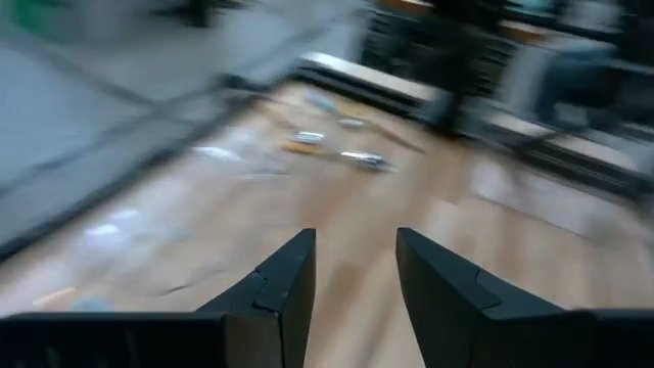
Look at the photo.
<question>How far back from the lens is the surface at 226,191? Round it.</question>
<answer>50 centimeters</answer>
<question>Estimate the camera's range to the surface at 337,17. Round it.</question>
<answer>377 centimeters</answer>
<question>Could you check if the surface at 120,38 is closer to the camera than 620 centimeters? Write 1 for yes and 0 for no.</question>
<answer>1</answer>
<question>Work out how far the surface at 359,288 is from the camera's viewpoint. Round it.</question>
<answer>41 centimeters</answer>
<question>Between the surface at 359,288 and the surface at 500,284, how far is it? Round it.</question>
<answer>35 centimeters</answer>
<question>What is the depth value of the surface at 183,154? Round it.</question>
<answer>54 centimeters</answer>
